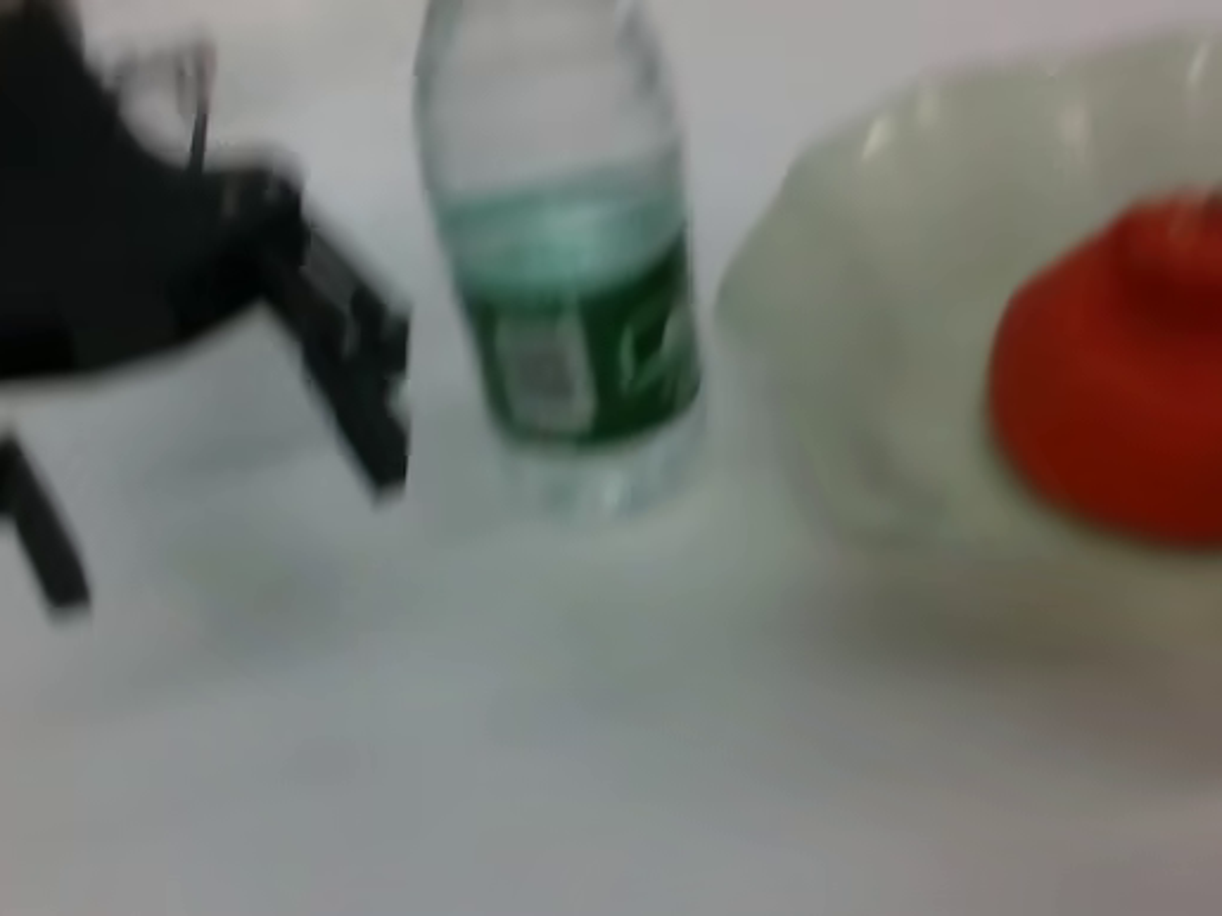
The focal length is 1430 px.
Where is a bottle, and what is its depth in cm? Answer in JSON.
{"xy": [544, 107], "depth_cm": 30.1}
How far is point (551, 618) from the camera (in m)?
0.36
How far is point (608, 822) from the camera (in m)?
0.32
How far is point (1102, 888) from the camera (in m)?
0.29
